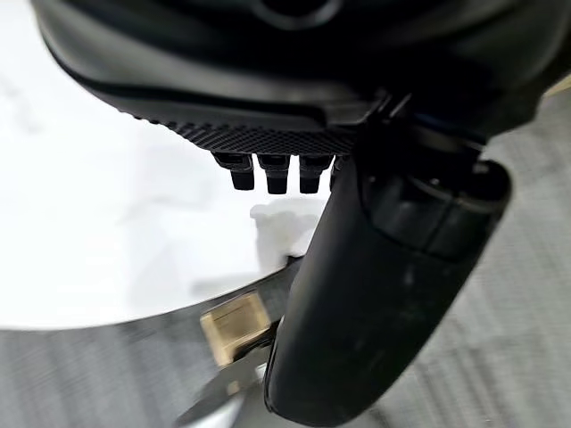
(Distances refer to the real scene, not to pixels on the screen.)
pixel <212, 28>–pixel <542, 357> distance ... 0.938 m.
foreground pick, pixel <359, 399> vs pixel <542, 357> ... Pixel <359, 399>.
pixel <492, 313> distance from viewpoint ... 0.671 m.
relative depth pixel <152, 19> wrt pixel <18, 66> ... -0.143 m.
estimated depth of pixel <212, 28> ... 0.043 m.
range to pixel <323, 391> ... 0.077 m.
